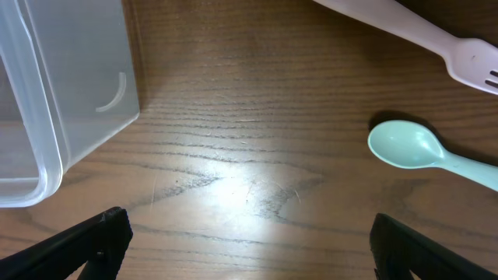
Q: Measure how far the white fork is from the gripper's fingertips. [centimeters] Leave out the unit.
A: 17.4
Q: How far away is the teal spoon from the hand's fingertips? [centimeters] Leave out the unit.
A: 14.2
